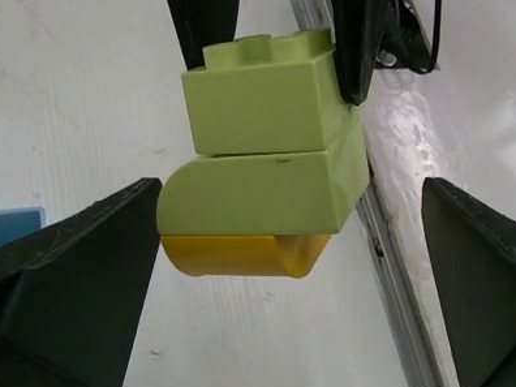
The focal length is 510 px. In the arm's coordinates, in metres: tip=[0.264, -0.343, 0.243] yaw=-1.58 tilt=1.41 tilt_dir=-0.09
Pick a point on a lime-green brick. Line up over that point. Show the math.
Lime-green brick: at (262, 95)
Going straight down, the gripper lands at: (288, 187)
Error right in the picture ≈ -0.024 m
Error up in the picture ≈ 0.002 m
Picture right, in the arm's axes = (cos(yaw), sin(yaw)) = (cos(-1.58), sin(-1.58)) = (-0.009, -1.000)
Picture up, in the arm's axes = (-sin(yaw), cos(yaw)) = (1.000, -0.009)
Move = error right * picture right + error up * picture up = -0.024 * (-0.009, -1.000) + 0.002 * (1.000, -0.009) = (0.002, 0.024) m
Target = tip + move = (0.264, -0.343) + (0.002, 0.024) = (0.266, -0.319) m
Distance to move = sqrt(0.002^2 + 0.024^2) = 0.024 m
Lined up to begin with (within 0.02 m)? 0.024 >= 0.02, so no
